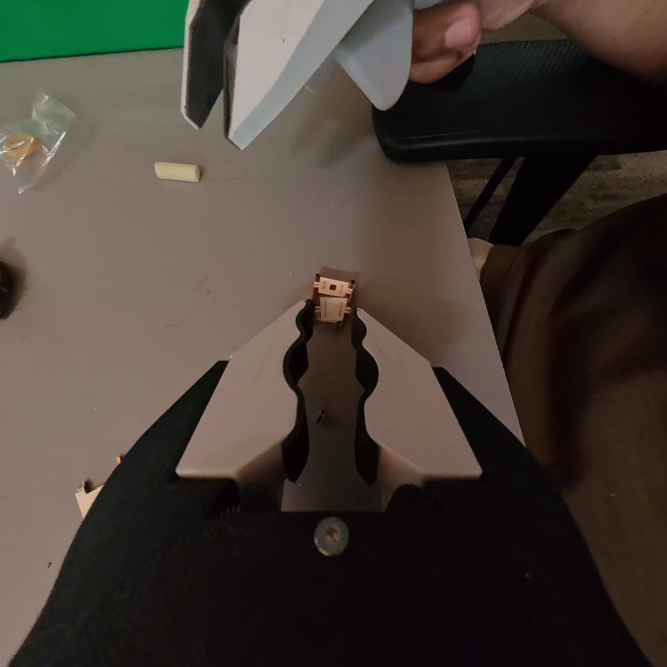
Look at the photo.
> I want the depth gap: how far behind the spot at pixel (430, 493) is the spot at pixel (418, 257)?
11.8 cm
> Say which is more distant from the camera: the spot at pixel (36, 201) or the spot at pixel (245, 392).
the spot at pixel (36, 201)
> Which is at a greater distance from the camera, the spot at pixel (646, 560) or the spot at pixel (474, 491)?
the spot at pixel (646, 560)
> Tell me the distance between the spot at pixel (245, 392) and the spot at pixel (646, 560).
18.1 cm
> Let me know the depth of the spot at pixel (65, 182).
19.4 cm
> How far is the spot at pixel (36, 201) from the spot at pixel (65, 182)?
2.0 cm
